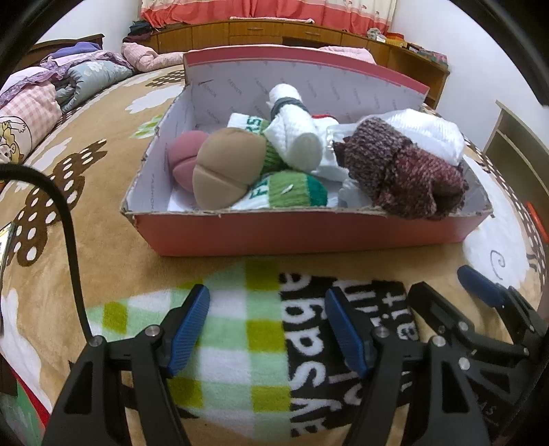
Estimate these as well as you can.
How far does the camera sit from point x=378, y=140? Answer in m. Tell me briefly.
Relative to the camera, point x=378, y=140 sits at a depth of 0.085 m.
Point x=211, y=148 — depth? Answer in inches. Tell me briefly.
Point x=211, y=148 is at a depth of 4.2 in.
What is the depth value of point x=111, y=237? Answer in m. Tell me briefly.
From the viewpoint of this photo, point x=111, y=237 is 0.130 m away.
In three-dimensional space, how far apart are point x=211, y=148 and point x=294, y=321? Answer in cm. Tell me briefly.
A straight line from point x=211, y=148 to point x=294, y=321 would be 10.7 cm long.
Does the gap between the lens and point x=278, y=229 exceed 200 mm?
no
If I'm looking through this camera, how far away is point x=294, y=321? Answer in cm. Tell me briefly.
The distance between the lens and point x=294, y=321 is 10.9 cm.
